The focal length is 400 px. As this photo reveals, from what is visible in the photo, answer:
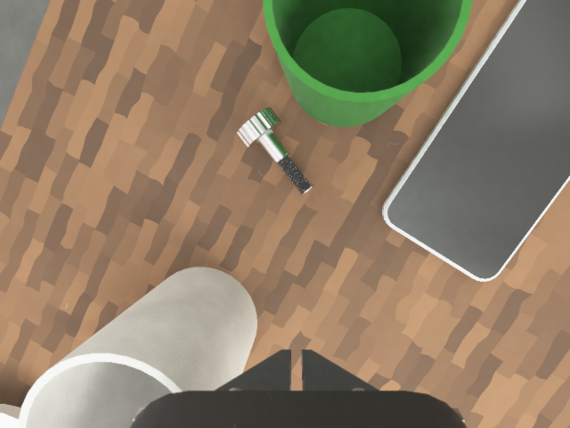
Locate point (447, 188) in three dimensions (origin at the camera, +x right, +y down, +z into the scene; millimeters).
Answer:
(90, -14, 222)

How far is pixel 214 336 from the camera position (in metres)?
0.179

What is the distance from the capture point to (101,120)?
24.2 centimetres

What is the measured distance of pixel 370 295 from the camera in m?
0.242

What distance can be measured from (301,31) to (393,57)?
5.2 cm

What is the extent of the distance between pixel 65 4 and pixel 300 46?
142 millimetres

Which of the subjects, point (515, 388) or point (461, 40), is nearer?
point (461, 40)

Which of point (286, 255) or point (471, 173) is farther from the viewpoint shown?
point (286, 255)

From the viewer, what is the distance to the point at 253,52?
0.229 metres

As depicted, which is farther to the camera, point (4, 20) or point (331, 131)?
point (4, 20)

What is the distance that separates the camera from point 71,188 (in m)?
0.250

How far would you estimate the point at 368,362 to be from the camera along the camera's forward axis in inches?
9.76

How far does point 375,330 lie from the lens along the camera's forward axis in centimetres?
24.5

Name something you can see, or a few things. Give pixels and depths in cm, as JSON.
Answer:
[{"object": "bolt", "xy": [265, 135], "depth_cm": 21.8}, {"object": "mug", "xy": [154, 339], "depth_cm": 15.2}, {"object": "phone", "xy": [494, 148], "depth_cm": 21.7}]

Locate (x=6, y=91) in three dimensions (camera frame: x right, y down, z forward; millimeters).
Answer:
(-485, -214, 696)

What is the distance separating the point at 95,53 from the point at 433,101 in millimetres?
199

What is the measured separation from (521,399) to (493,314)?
5.7 centimetres

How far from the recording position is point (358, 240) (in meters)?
0.238
